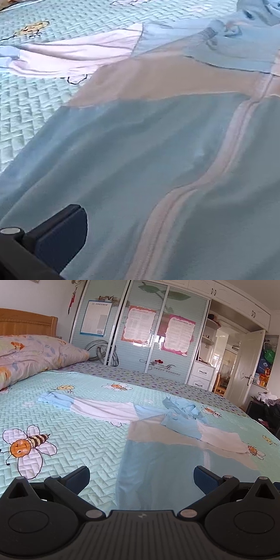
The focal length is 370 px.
- point (54, 173) depth: 35 centimeters
- point (250, 279) depth: 22 centimeters
- point (81, 136) depth: 40 centimeters
- point (247, 27) depth: 55 centimeters
- point (274, 278) depth: 21 centimeters
- point (229, 192) depth: 28 centimeters
- camera depth of point (121, 54): 58 centimeters
